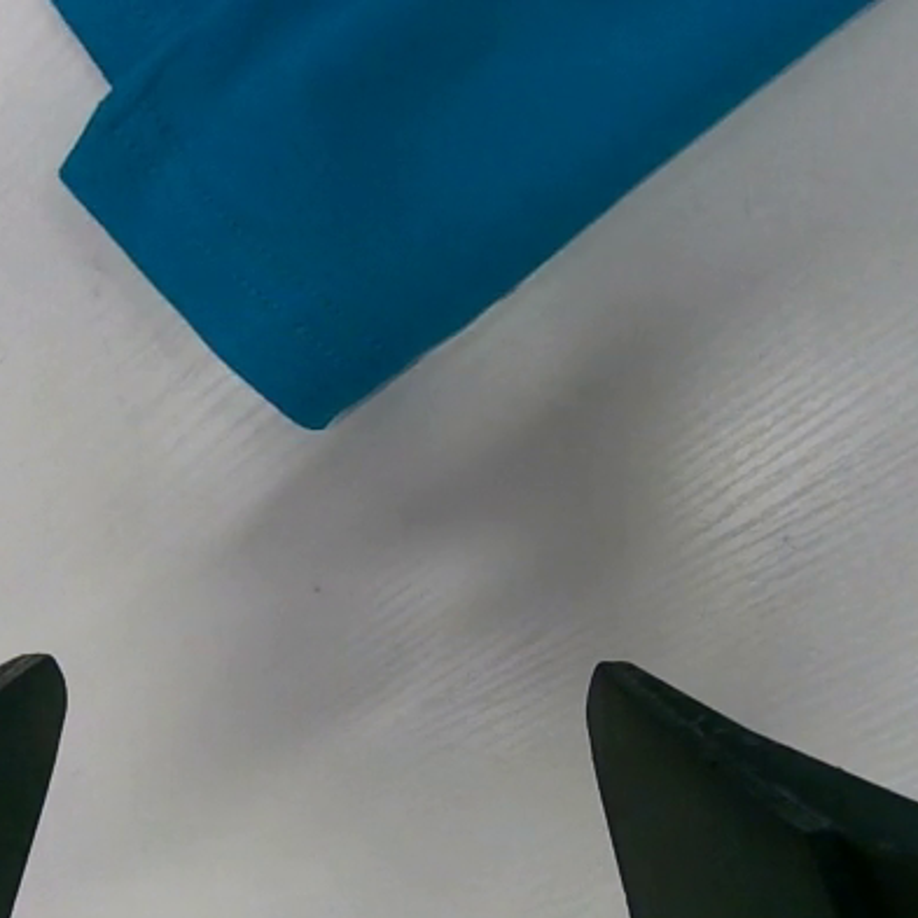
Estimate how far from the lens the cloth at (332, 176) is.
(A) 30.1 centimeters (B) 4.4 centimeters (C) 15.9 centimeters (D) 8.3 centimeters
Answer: C
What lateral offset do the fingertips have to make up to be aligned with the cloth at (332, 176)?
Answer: right 0.1 centimeters
